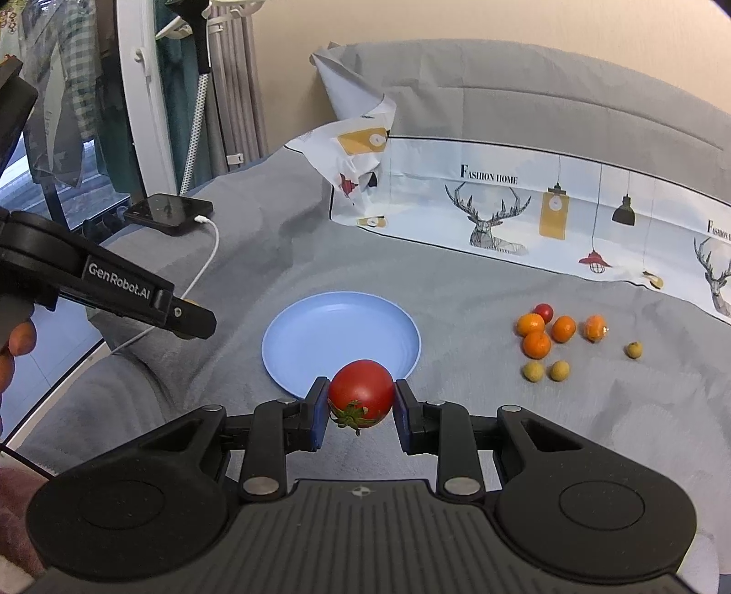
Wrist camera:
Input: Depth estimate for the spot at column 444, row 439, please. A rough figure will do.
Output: Around 8 cm.
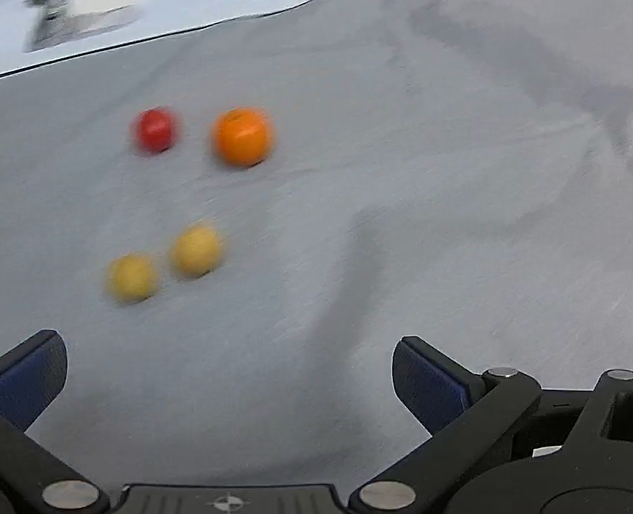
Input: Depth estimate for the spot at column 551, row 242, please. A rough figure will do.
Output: Around 27 cm.
